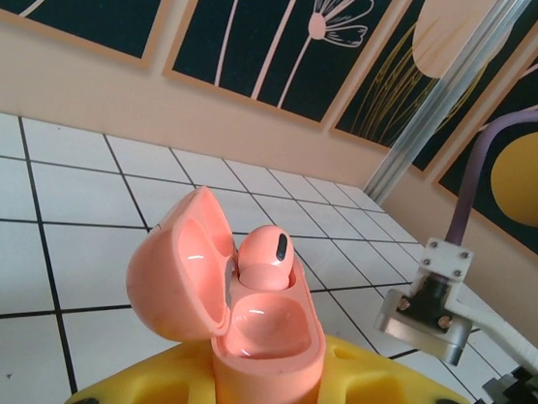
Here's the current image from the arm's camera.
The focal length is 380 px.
Against the flipped-up lid located at (176,269), is the earbud located at (267,250) farther from or nearer to the camera? Reply farther or closer. farther
To put the earbud located at (267,250) where the flipped-up lid located at (176,269) is, should it go right or left in the photo? left
In terms of width, is the earbud located at (267,250) smaller than 28 mm? Yes or no? Yes.
